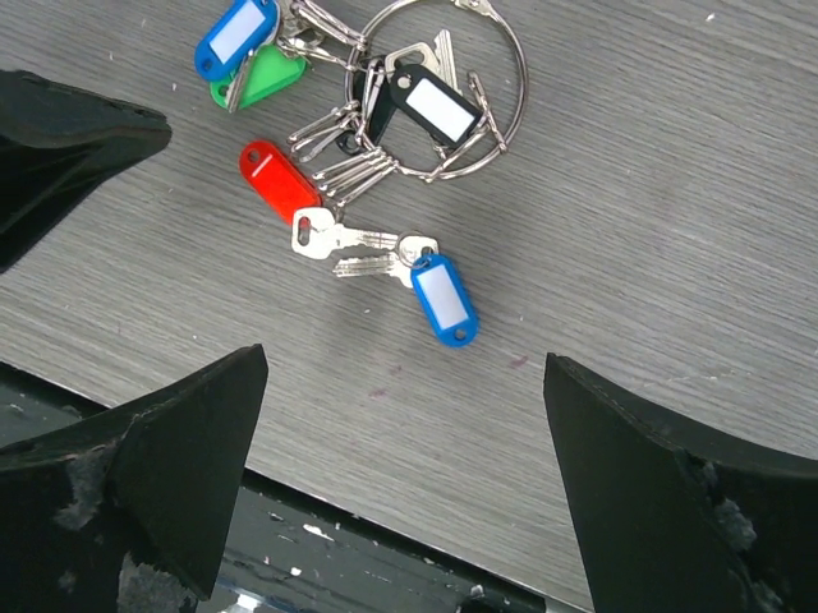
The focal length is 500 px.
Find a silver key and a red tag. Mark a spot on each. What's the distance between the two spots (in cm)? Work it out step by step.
Silver key: pixel (320, 235), depth ~ 24.5 cm
Red tag: pixel (265, 166), depth ~ 23.9 cm
Difference in the image plane ~ 4.1 cm
Depth difference = 24.5 - 23.9 = 0.6 cm
Straight-line distance = sqrt(difference in the image plane**2 + depth difference**2) = sqrt(4.1**2 + 0.6**2) = 4.1 cm
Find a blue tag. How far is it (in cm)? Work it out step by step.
Pixel: (450, 312)
Edges: (423, 255), (465, 345)
Span in pixels = sqrt((465 - 423)**2 + (345 - 255)**2) = 99 px
True span ~ 4.8 cm
Distance from the camera = focal length * true span / span in pixels = 500 * 4.8 / 99 = 24.2 cm
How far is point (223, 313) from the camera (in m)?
0.26
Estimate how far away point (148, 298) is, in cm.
25.9
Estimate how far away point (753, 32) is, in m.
0.22
